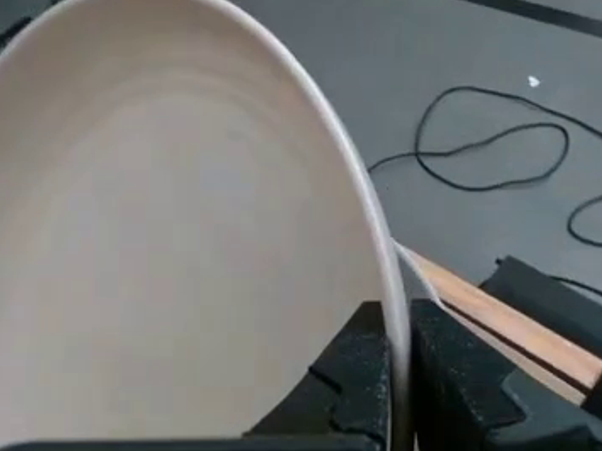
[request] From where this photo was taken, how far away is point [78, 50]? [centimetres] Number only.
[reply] 15.0
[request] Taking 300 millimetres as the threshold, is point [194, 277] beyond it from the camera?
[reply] No.
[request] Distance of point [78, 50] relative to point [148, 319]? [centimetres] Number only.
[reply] 7.5
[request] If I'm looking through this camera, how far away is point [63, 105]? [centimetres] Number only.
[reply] 16.0
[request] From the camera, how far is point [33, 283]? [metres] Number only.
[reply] 0.172
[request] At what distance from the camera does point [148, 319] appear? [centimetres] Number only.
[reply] 15.8
